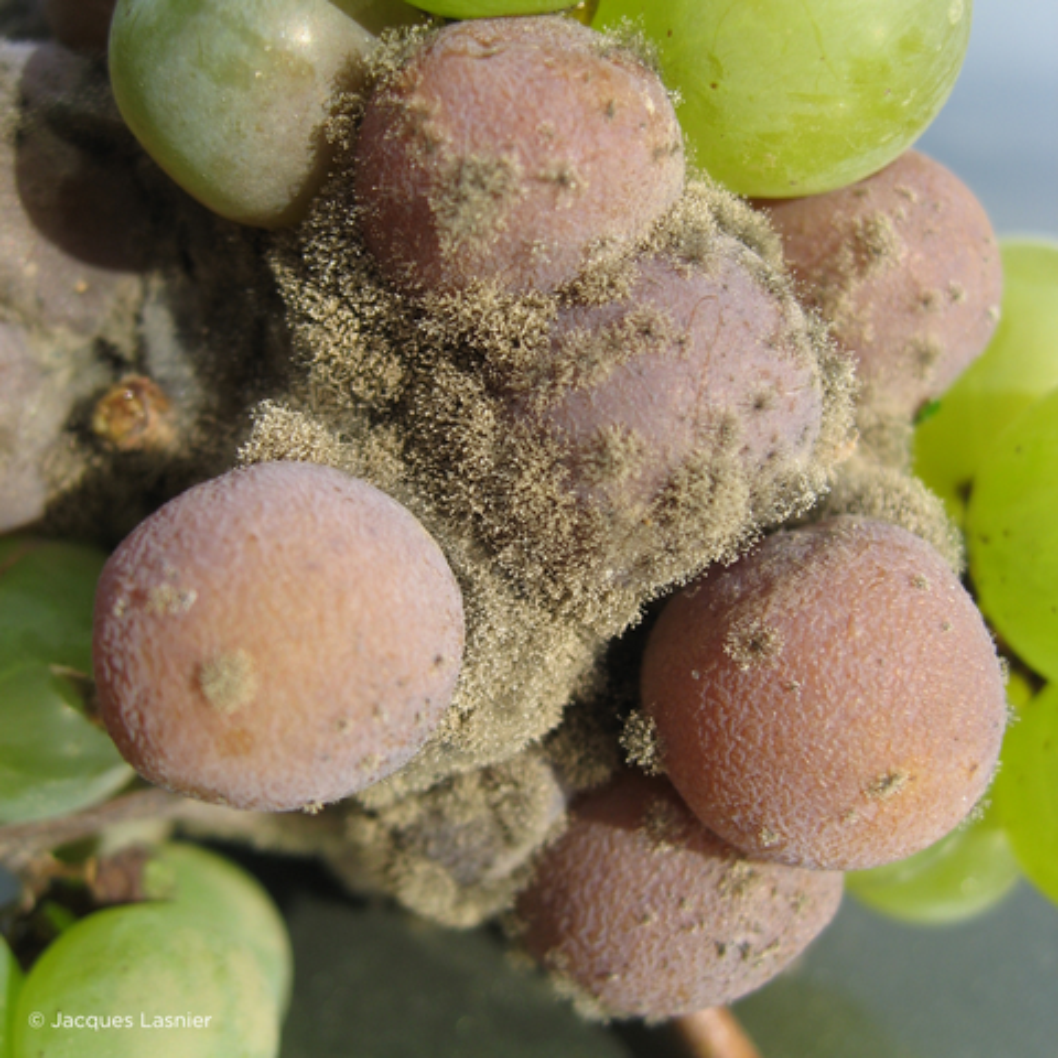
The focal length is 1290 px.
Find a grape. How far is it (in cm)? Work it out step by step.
Pixel: (276, 640)
Edges: (100, 688), (457, 587)
Apparent size = √((457 - 100)² + (688 - 587)²) = 371 px
Actual size ≈ 1.3 cm
Depth = focal length × actual size / apparent size = 1290 × 1.3 / 371 = 4.5 cm
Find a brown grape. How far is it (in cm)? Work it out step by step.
Pixel: (827, 697)
Edges: (642, 679), (1003, 710)
Apparent size = √((1003 - 642)² + (710 - 679)²) = 362 px
Actual size ≈ 1.5 cm
Depth = focal length × actual size / apparent size = 1290 × 1.5 / 362 = 5.3 cm
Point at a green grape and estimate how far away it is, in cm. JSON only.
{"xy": [942, 878], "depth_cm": 7.6}
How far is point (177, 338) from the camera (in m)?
0.063
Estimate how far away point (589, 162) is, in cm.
4.9
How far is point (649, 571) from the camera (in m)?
0.052
